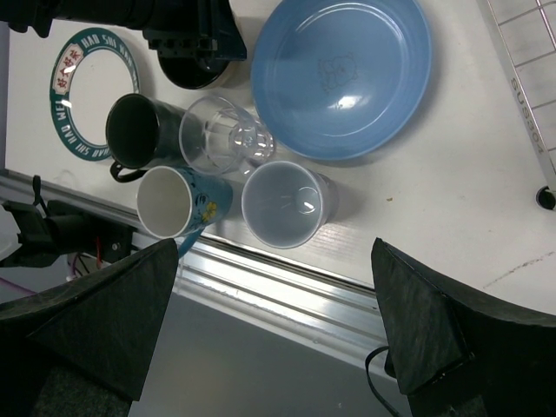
In a top-bottom mirrored copy of this photo, which side shows the dark mug, right or left?
[a] left
[b] right
Answer:
[a]
To approach the dark mug from its side facing toward the gripper, should you come in from the left or right, in the camera's view?
[a] left
[b] right
Answer:
[b]
